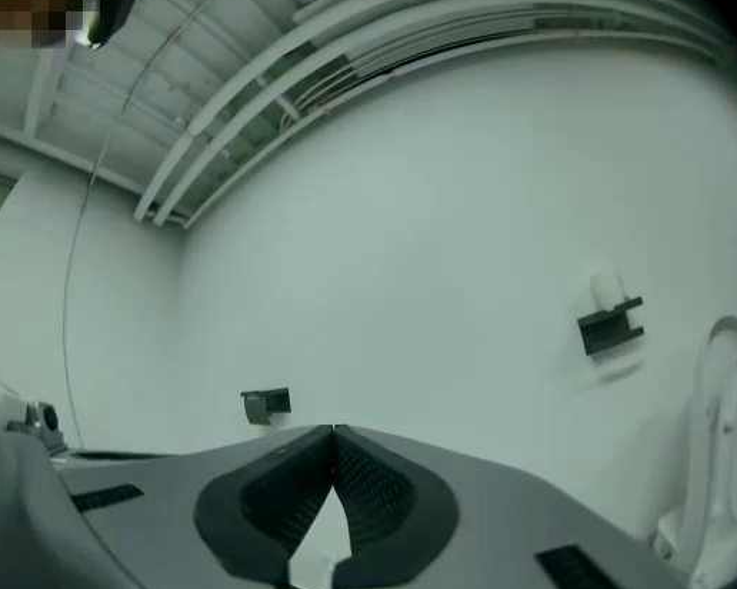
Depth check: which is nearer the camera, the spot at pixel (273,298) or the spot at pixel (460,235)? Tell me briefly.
The spot at pixel (460,235), it seems.
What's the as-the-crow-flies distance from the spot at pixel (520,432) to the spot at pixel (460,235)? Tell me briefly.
Straight line: 23.3 inches.
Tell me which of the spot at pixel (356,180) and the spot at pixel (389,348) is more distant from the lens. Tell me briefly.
The spot at pixel (356,180) lies farther out.
